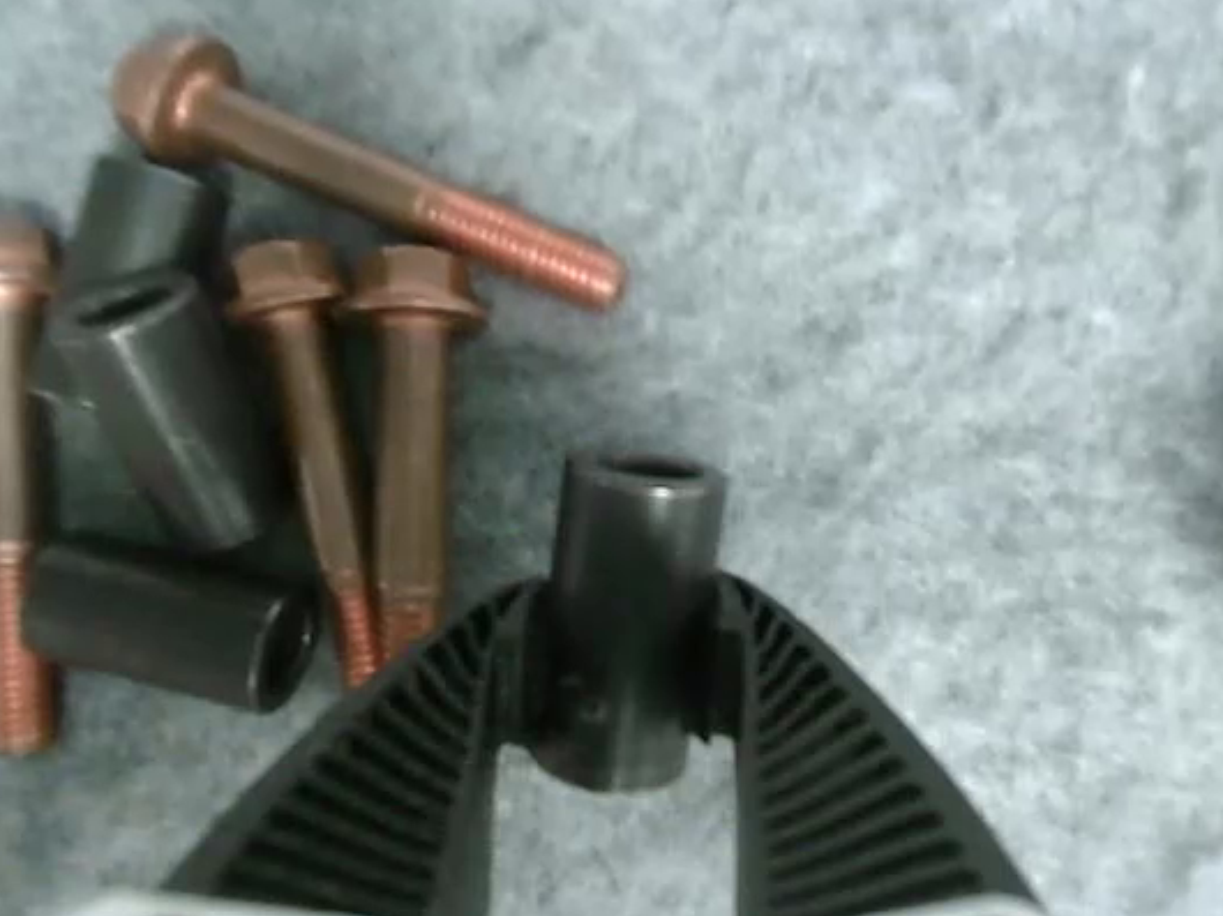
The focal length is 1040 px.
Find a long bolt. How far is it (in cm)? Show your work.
Location: (183, 107)
Endpoints: (115, 73), (542, 221)
Apparent size = √((542 − 115)² + (221 − 73)²) = 452 px
Real size ≈ 6.0 cm
Depth = focal length × real size / apparent size = 1040 × 6.0 / 452 = 13.8 cm
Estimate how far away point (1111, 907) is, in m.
0.135
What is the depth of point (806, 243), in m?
0.148
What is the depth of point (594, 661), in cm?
11.5
